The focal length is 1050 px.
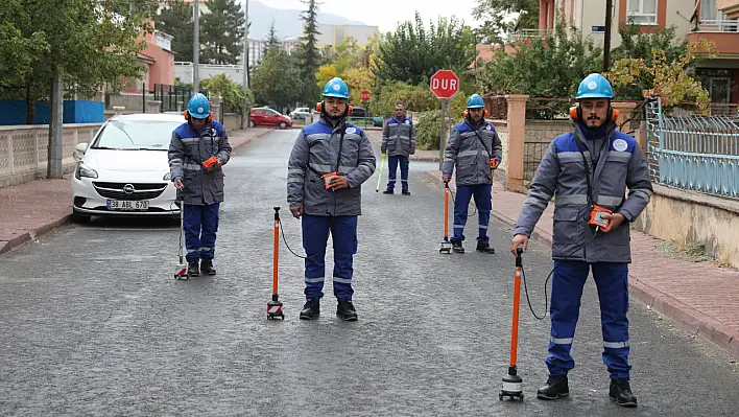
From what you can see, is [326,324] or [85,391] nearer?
[85,391]

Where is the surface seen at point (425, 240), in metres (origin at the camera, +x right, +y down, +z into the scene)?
(0.79, 0.46, 14.89)

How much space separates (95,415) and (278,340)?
233 centimetres

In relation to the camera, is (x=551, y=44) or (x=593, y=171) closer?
(x=593, y=171)

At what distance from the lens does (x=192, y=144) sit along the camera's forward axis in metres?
11.4

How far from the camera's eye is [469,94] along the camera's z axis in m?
48.6

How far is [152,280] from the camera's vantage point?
10797 mm

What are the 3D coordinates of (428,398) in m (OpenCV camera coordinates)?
(0.36, 1.15, 6.37)

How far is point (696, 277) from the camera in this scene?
36.4ft

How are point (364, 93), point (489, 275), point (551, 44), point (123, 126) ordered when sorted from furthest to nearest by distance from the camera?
point (364, 93)
point (551, 44)
point (123, 126)
point (489, 275)

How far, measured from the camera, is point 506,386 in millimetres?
6352

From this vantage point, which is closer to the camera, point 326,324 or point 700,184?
point 326,324

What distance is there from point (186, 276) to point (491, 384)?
5.03 meters

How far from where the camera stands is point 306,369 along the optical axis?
7062mm

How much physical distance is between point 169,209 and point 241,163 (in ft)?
59.9

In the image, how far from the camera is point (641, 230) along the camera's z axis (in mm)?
15453

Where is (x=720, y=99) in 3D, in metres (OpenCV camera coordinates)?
(13.62, -4.21, 40.66)

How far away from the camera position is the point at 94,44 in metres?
21.4

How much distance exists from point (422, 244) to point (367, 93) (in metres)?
63.2

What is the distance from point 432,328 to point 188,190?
3.80 meters

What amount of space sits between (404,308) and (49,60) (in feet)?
47.0

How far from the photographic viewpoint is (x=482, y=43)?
73000 millimetres

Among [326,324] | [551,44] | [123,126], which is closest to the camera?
[326,324]
